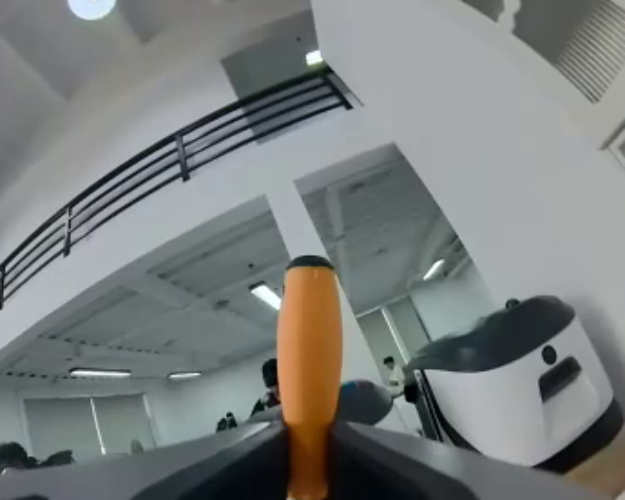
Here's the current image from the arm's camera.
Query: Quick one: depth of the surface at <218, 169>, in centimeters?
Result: 205.4
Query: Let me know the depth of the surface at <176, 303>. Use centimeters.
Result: 283.6
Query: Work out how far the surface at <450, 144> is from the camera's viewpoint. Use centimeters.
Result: 128.0
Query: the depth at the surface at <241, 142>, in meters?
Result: 2.394
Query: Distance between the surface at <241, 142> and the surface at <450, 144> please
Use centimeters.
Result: 177.9
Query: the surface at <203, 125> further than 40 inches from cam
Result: Yes.
